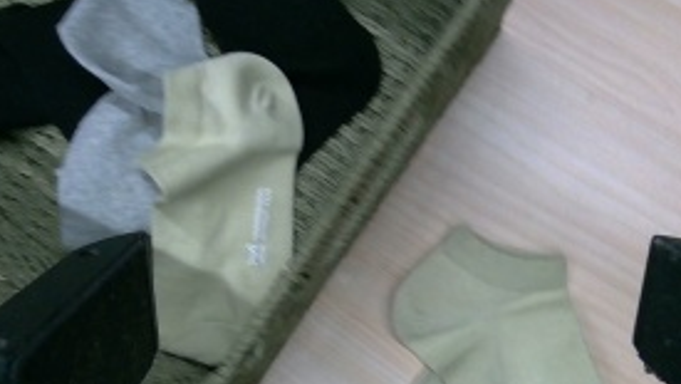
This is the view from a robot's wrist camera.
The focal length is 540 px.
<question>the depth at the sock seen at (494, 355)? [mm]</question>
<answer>280 mm</answer>
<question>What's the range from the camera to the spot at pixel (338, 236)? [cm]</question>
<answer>21.4 cm</answer>
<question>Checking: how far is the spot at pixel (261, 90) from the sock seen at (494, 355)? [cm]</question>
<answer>18.6 cm</answer>
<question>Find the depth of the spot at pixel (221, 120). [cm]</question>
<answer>27.6 cm</answer>
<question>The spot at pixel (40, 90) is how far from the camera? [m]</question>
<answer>0.309 m</answer>
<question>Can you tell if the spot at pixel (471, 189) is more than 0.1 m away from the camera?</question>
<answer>yes</answer>
